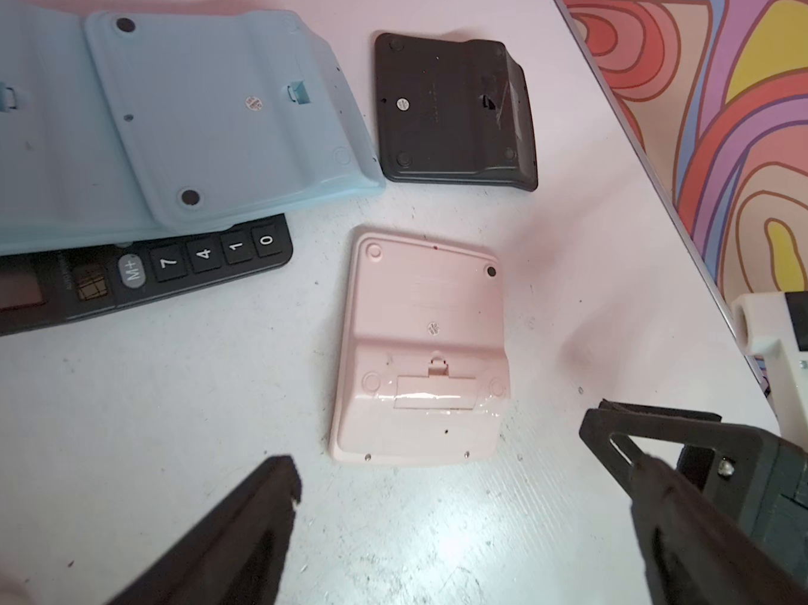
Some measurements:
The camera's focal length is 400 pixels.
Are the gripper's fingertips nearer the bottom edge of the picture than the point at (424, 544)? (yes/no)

no

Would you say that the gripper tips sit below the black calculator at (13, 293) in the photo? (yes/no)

yes

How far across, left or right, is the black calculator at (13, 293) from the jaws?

left 0.204 meters

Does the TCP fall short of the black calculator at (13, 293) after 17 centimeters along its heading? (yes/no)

no

